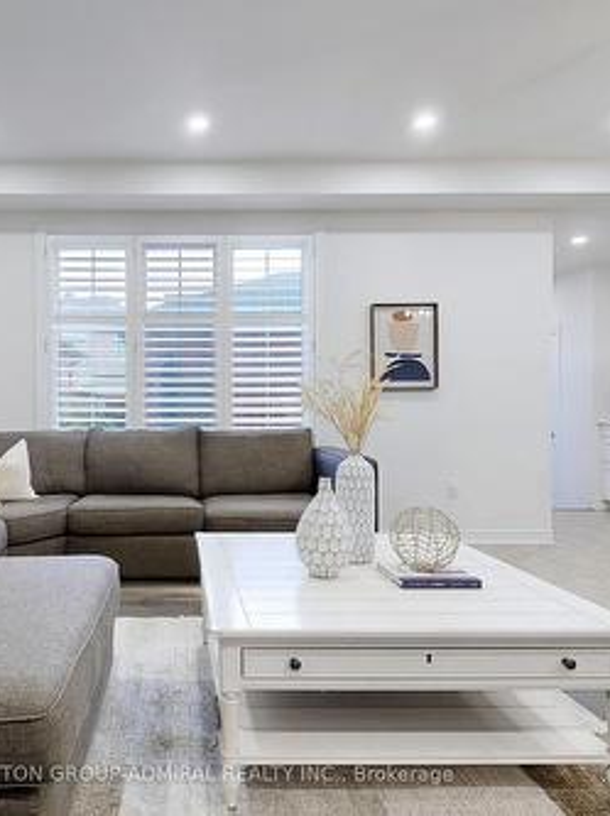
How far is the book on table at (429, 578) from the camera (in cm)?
194.3
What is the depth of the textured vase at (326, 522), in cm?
203.1
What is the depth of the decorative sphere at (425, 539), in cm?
206.8
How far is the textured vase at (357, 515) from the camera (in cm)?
229.9
